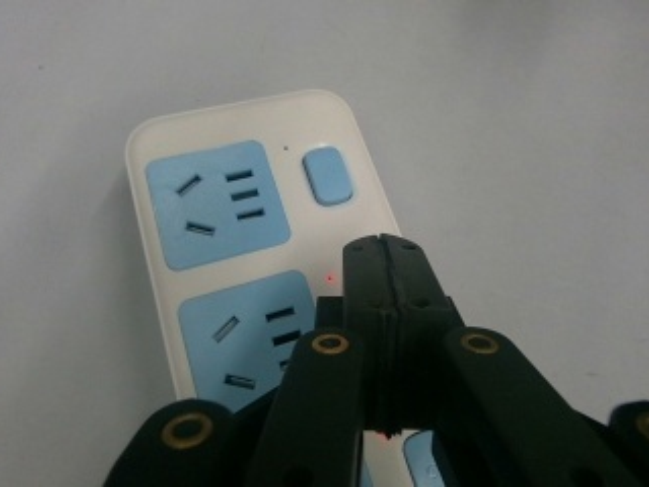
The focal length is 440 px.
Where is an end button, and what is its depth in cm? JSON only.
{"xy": [327, 175], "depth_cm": 13.2}
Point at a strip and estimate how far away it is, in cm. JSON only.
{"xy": [213, 203], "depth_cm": 12.4}
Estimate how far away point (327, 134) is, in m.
0.137
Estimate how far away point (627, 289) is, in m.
0.166
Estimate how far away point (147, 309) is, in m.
0.142
